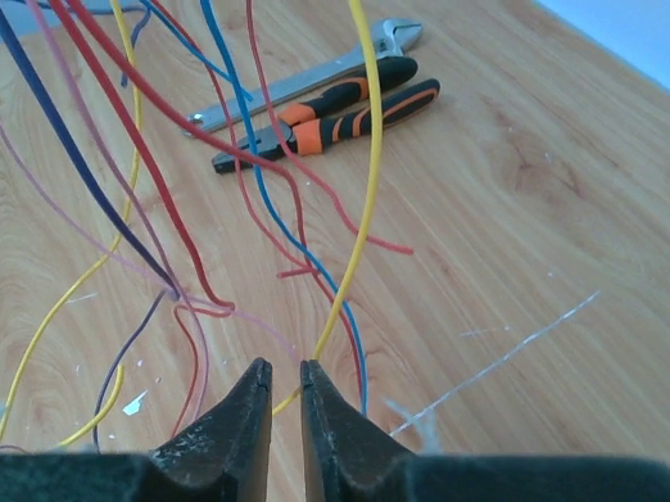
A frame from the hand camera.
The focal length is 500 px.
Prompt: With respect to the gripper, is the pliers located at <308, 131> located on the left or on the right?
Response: right

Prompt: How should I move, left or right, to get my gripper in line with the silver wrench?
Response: right

